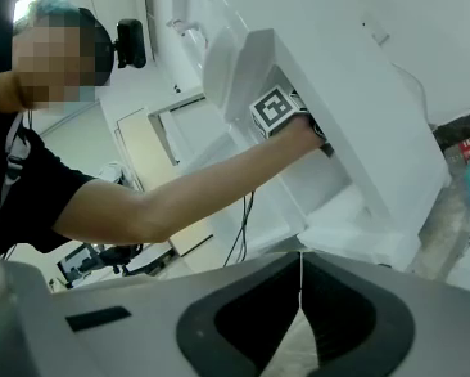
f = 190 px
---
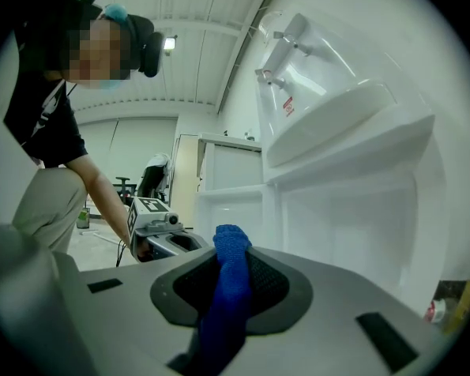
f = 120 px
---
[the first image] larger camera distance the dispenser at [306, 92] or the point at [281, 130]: point at [281, 130]
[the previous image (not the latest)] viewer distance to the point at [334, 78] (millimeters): 217
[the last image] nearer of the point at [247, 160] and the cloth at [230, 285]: cloth at [230, 285]
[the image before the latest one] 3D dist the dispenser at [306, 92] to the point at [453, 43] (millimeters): 360
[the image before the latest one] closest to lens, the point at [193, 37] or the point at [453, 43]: point at [453, 43]
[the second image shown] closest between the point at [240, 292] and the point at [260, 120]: point at [240, 292]
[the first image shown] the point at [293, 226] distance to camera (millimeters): 486
